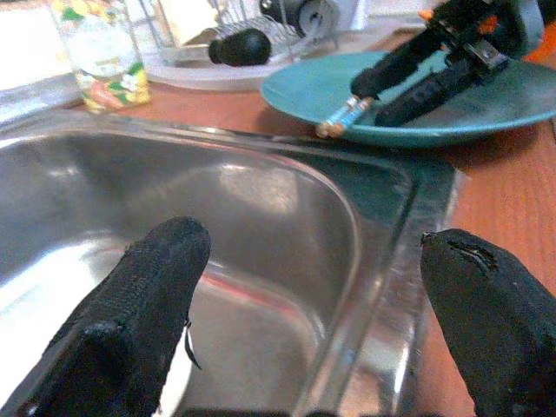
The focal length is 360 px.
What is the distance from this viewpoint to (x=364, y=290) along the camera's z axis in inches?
5.74

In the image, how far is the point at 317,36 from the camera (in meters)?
0.53

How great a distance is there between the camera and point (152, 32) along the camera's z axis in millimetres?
531

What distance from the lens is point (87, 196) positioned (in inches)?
14.87

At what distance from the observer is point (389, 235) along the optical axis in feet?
0.57

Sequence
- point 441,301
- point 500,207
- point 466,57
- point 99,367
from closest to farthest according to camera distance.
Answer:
point 99,367, point 441,301, point 500,207, point 466,57

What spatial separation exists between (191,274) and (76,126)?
1.113 feet

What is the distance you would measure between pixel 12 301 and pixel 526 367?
43.3cm

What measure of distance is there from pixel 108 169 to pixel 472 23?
0.34 meters

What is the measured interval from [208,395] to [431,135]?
24.2 cm

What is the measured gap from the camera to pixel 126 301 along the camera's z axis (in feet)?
0.21

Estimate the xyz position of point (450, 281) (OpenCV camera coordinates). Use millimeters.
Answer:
(40, 17, 84)

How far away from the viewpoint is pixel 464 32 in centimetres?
22.4

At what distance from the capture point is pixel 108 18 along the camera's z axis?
362mm

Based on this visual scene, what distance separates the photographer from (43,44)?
435mm

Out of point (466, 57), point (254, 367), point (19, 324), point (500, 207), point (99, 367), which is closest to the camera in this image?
point (99, 367)

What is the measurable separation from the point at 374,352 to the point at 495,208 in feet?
0.39

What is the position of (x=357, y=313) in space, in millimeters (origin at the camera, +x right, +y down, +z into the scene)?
(29, 40, 137)

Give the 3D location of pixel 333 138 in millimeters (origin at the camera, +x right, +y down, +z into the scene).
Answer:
(39, -54, 267)

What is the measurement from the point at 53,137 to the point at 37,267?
14.0 centimetres

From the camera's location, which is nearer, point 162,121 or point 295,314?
point 295,314

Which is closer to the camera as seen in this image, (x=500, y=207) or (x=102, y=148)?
(x=500, y=207)
